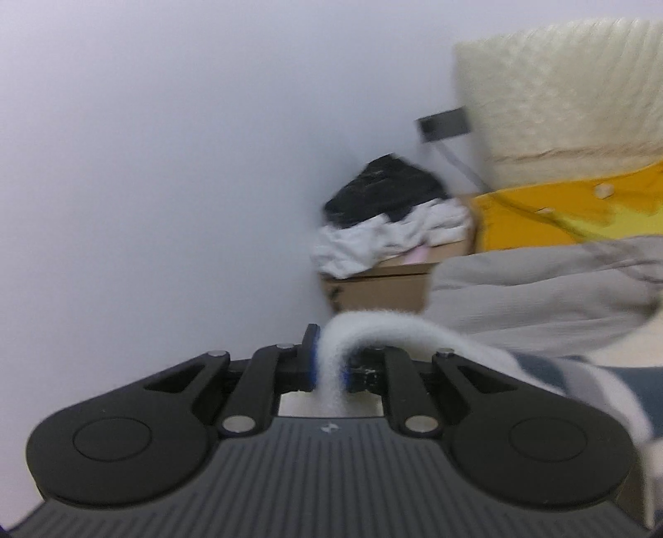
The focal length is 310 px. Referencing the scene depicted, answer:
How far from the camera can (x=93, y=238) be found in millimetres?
418

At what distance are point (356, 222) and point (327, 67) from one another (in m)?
0.657

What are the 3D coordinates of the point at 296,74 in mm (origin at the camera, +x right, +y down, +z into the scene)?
(-124, -608, 879)

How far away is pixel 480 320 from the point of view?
45.0 centimetres

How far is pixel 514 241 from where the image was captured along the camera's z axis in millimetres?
544

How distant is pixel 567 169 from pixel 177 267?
3.292 feet

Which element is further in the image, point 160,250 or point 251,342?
point 251,342

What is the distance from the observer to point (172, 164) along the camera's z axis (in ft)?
1.820

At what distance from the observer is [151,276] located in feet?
1.683

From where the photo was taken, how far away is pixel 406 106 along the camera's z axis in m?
0.955

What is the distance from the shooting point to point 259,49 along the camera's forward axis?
74.9 centimetres

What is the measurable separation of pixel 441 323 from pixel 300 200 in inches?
21.32

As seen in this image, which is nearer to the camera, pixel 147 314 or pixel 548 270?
pixel 548 270

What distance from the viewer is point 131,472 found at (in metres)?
0.038

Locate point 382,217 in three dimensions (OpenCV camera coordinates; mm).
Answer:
(123, -114, 796)

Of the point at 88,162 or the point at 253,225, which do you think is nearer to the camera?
the point at 88,162

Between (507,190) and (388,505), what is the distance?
834mm
